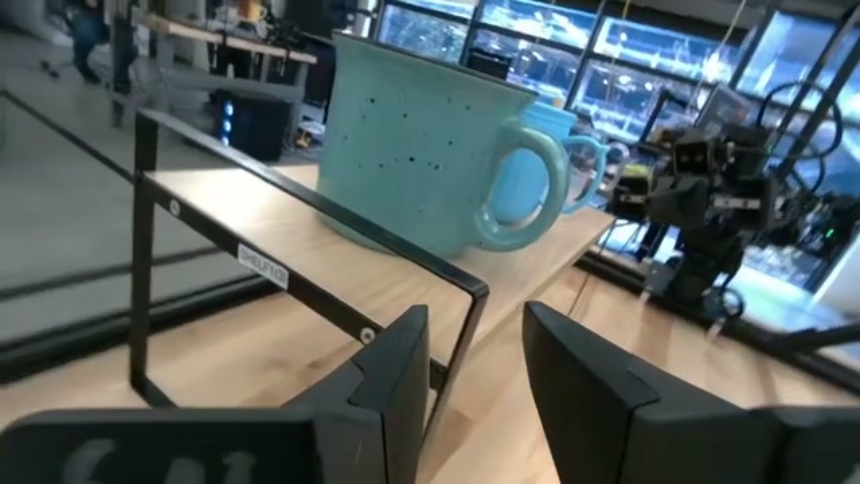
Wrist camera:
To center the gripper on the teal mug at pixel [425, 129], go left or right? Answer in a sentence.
To center on the teal mug at pixel [425, 129], the arm must translate left.
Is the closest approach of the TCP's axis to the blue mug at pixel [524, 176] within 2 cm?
No.
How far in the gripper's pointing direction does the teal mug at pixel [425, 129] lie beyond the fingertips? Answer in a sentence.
Only counting the approach direction, the teal mug at pixel [425, 129] is forward of the fingertip plane by 10.7 cm.
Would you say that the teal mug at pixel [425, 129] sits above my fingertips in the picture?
Yes.
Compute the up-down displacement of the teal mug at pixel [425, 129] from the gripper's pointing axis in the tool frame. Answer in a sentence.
Looking through the wrist camera, the vertical separation between the gripper's forward line and the teal mug at pixel [425, 129] is 3.8 cm up.
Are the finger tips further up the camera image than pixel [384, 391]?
Yes.
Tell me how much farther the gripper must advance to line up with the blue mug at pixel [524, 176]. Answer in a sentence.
The approach-axis offset between the TCP and the blue mug at pixel [524, 176] is 17.1 cm.
